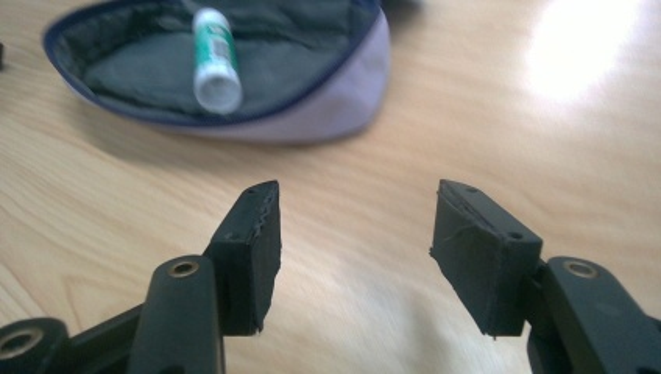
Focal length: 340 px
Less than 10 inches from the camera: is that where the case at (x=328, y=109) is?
yes
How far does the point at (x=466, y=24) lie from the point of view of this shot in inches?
10.2 inches
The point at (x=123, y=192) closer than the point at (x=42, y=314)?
no
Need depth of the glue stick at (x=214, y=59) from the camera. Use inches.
7.7 inches
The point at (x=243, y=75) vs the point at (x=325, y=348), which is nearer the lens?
the point at (x=325, y=348)
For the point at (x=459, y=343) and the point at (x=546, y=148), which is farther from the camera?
the point at (x=546, y=148)
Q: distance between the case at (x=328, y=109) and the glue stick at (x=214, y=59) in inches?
3.1 inches
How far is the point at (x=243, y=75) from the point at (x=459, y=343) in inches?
7.8 inches
